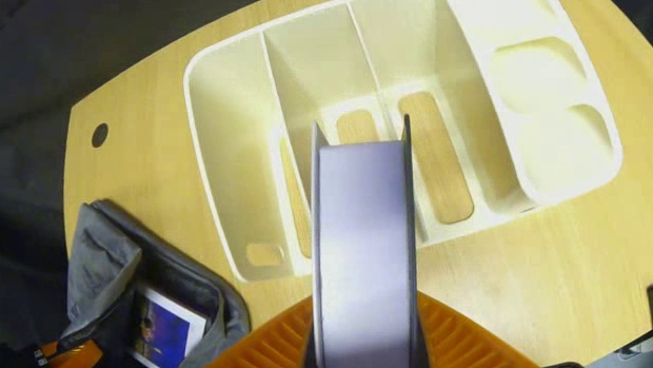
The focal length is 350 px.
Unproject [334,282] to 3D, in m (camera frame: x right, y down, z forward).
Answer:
(0.002, 0.040, 0.116)

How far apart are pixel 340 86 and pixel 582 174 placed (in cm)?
27.4

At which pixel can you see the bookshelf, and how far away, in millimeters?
(398,80), 379 millimeters

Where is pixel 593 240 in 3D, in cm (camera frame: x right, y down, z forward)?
(30.2, 8.1, 29.4)

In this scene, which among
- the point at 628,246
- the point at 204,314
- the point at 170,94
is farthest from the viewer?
the point at 170,94

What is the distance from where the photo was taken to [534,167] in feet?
0.691

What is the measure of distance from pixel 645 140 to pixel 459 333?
0.423 metres

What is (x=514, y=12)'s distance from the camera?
0.712ft

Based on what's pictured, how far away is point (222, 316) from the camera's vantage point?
370mm

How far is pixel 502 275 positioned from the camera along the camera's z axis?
12.72 inches

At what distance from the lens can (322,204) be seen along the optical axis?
0.123m

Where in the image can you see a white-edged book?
(363, 249)

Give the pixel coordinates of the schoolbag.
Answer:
(113,270)

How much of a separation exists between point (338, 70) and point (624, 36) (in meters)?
0.454

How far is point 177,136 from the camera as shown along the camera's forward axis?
1.653ft

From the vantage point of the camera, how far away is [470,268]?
0.337 metres

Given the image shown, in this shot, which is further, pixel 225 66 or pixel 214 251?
pixel 214 251

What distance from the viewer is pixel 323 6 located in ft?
0.789

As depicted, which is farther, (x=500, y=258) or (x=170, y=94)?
(x=170, y=94)

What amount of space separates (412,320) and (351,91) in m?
0.330
